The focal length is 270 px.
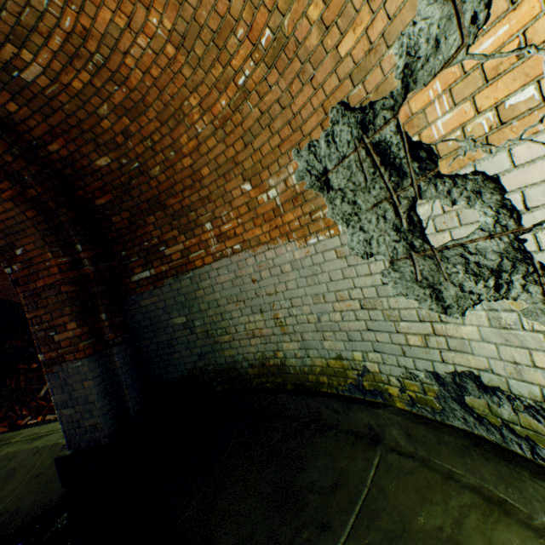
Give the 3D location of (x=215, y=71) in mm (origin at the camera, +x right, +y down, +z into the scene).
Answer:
(-494, -1731, 2342)

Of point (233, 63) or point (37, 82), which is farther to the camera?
point (37, 82)

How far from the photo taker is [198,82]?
2.48 m

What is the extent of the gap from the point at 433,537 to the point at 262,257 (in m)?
2.42

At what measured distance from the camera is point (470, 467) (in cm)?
168

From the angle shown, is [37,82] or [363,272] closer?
[363,272]

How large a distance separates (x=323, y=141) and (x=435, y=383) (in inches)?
75.3

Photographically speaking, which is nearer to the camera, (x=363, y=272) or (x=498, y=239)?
(x=498, y=239)

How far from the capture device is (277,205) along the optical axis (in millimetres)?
2664

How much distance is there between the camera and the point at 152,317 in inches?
153

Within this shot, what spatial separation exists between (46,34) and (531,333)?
4113mm

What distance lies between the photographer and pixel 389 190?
5.79 ft

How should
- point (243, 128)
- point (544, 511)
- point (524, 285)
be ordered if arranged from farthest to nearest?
point (243, 128) → point (544, 511) → point (524, 285)

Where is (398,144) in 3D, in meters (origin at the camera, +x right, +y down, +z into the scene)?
(0.75, -0.76, 1.62)

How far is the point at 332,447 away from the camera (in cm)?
241

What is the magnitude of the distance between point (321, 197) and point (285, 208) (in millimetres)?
428

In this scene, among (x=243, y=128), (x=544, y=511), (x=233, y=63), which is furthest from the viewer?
(x=243, y=128)

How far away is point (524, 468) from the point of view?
1.41 meters

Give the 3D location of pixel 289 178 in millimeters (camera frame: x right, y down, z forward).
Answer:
(157, -846, 2451)

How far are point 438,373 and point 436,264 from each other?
0.76 metres

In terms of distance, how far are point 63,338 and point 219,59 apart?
3.57 meters

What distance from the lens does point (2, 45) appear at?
244cm

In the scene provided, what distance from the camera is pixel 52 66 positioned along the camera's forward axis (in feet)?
8.54
